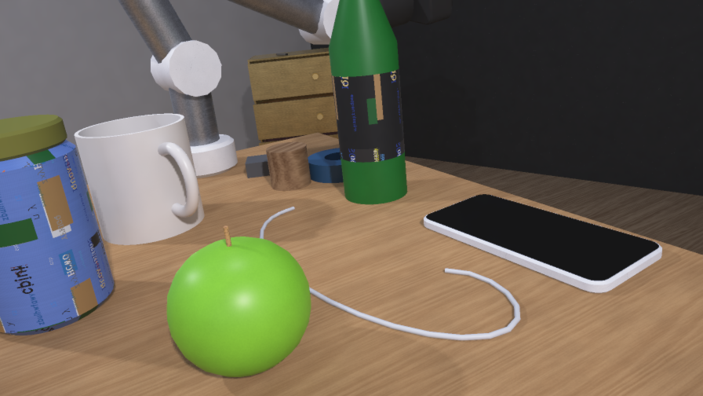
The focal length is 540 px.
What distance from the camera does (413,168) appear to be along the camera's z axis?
577mm

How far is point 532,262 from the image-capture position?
0.34m

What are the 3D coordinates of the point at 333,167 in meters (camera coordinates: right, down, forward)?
(-0.018, -0.031, 0.551)

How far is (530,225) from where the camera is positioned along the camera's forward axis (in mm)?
390

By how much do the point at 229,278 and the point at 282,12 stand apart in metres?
0.51

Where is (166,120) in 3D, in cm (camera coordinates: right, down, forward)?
(-17.3, -7.2, 50.2)

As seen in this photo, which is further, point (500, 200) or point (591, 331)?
point (500, 200)

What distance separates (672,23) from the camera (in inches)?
92.67

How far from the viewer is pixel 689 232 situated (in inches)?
85.13

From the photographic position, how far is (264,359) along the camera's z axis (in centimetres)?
25.2

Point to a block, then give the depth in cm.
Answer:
[256, 166], 60.1 cm

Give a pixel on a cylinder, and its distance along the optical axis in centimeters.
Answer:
[289,166], 53.9 centimeters

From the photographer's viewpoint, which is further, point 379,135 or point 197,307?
point 379,135

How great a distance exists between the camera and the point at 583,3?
8.434 feet

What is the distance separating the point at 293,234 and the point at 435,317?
16.9cm

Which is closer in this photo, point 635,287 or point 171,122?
point 635,287

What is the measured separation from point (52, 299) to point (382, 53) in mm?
300

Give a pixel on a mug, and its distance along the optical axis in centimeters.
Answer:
(141, 177), 43.7 centimeters

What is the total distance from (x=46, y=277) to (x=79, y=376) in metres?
0.07

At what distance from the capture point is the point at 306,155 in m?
0.55
